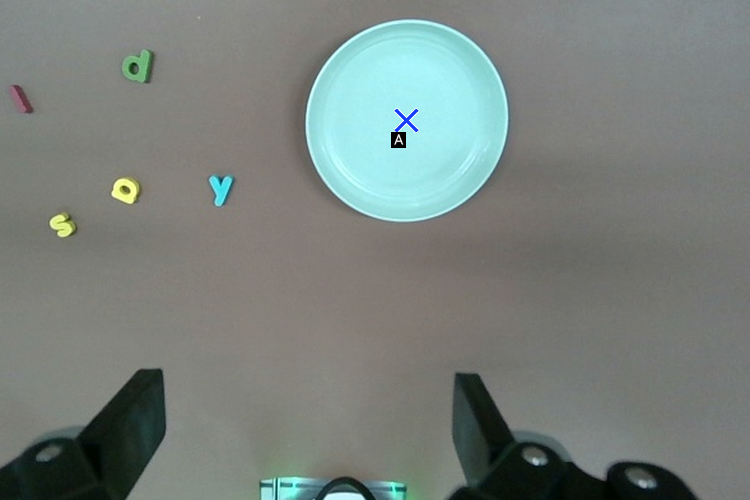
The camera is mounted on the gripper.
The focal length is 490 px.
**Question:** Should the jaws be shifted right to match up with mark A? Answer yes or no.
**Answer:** yes

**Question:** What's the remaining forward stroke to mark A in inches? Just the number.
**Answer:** 14

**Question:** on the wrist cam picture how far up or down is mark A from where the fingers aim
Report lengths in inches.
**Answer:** 4 up

